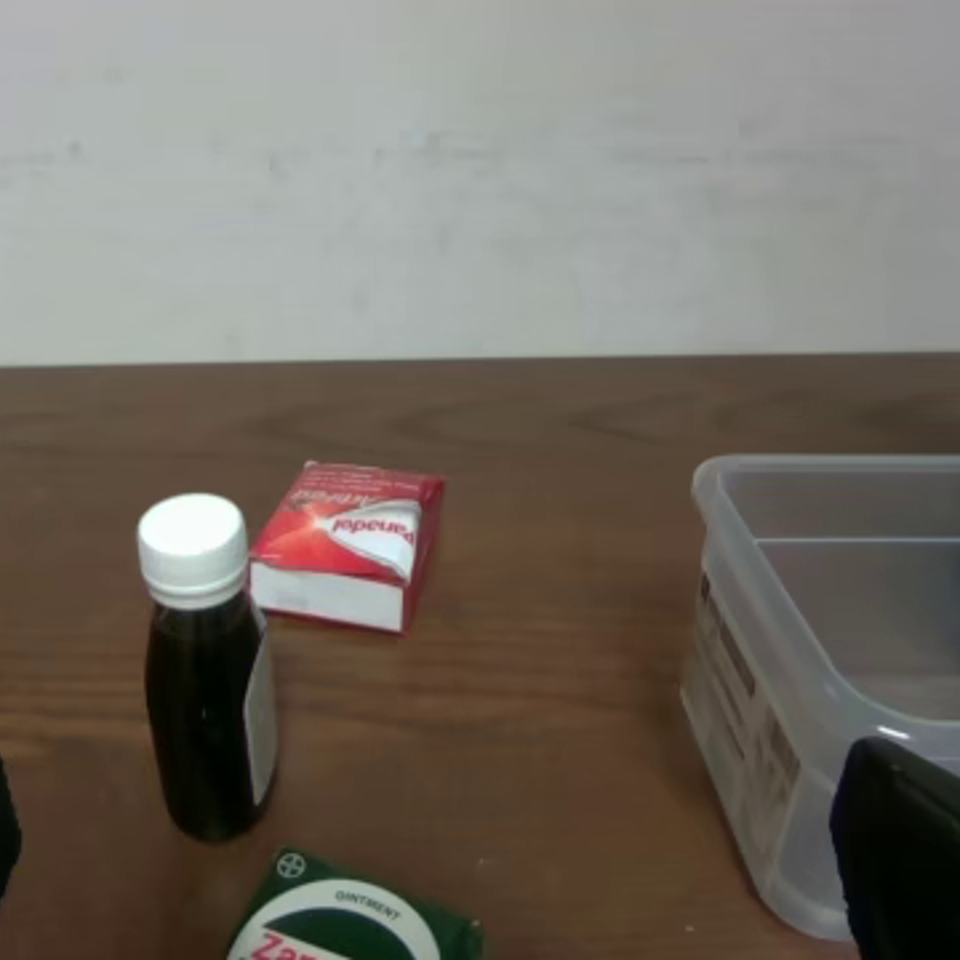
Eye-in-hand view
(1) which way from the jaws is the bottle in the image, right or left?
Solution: Left.
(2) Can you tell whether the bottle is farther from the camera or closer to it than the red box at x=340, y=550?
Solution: Closer.
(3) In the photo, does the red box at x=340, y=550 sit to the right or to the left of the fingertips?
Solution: Left.
